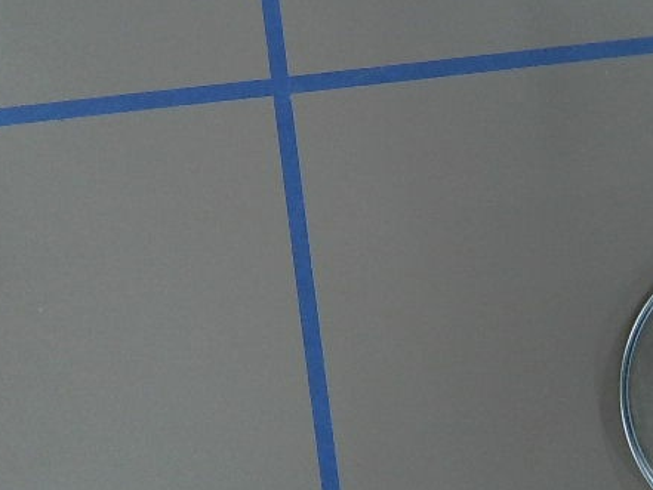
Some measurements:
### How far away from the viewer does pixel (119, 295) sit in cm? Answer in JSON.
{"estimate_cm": 38.9}

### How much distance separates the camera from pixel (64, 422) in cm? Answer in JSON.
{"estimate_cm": 38.9}

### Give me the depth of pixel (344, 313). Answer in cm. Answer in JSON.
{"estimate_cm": 39.1}

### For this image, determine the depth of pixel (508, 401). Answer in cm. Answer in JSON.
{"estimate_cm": 39.3}

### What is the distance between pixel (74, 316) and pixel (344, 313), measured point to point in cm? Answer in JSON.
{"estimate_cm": 14.9}

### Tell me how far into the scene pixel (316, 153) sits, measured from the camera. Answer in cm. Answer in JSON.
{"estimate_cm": 39.1}

